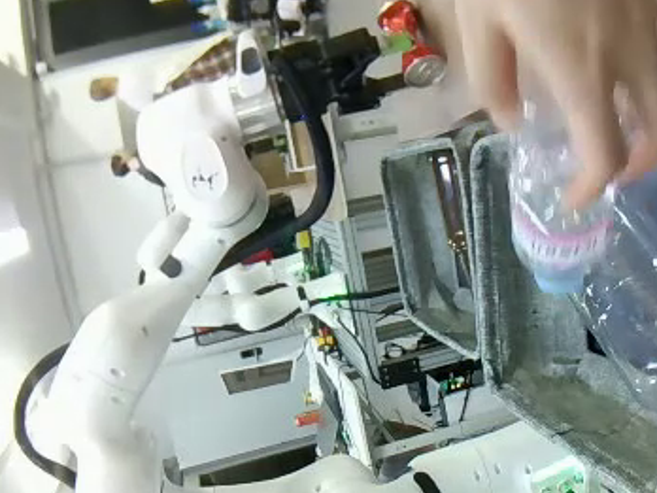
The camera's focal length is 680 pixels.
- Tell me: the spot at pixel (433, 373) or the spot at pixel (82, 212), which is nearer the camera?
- The spot at pixel (433, 373)
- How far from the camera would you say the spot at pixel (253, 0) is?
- About 4.82 m
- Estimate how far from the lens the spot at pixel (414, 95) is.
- About 0.94 m
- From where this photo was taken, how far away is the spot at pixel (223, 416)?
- About 5.24 m
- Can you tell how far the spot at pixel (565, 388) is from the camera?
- About 0.53 m
